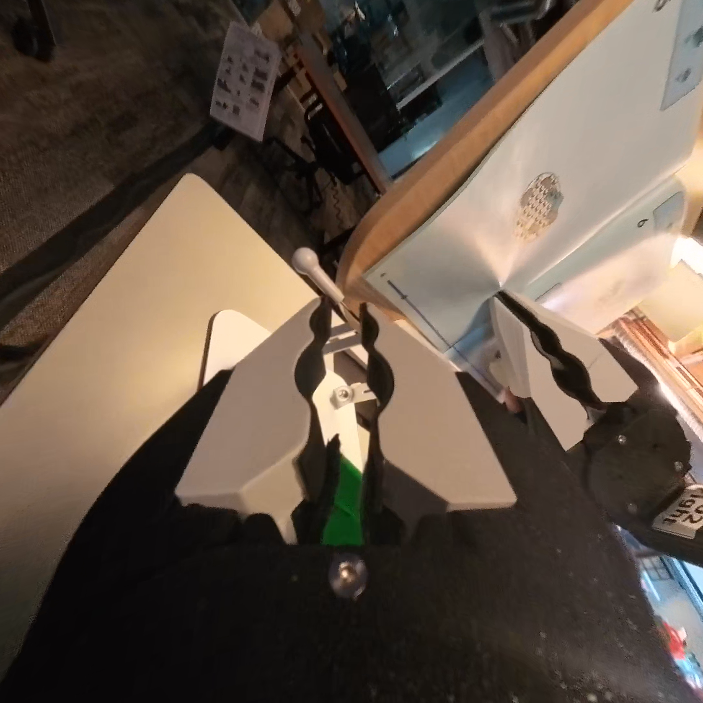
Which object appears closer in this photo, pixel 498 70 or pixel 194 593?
pixel 194 593

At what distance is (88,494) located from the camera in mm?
176

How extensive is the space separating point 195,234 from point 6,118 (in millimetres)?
1233

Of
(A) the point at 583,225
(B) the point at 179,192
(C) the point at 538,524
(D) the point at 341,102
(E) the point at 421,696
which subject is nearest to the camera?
(E) the point at 421,696

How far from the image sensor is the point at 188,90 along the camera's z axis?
6.302 ft

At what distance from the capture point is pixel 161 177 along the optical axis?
1.44m

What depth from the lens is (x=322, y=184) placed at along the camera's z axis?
331.4 cm

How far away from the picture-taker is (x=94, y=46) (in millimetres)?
1405

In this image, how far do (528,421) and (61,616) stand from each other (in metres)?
0.22

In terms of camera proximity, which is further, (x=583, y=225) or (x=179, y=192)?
(x=179, y=192)

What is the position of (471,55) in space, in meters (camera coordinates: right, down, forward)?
(1.708, -4.254, 4.714)

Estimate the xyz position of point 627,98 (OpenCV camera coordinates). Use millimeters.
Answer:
(114, -105, 139)

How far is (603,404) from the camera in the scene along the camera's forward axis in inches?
8.38

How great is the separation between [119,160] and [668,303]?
5.583 ft

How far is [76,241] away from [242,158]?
1.47 m

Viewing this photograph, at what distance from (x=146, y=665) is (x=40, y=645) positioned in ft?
0.06

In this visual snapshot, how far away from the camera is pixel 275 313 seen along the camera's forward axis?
15.48 inches

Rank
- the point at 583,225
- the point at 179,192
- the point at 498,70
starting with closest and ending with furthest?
the point at 583,225
the point at 179,192
the point at 498,70

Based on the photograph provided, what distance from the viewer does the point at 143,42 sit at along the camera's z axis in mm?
1735

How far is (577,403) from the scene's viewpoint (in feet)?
0.69

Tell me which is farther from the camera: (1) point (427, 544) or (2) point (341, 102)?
(2) point (341, 102)

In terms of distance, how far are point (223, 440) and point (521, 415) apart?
20.0cm

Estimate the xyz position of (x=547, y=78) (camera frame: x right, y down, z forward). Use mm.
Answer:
(71, -99, 120)
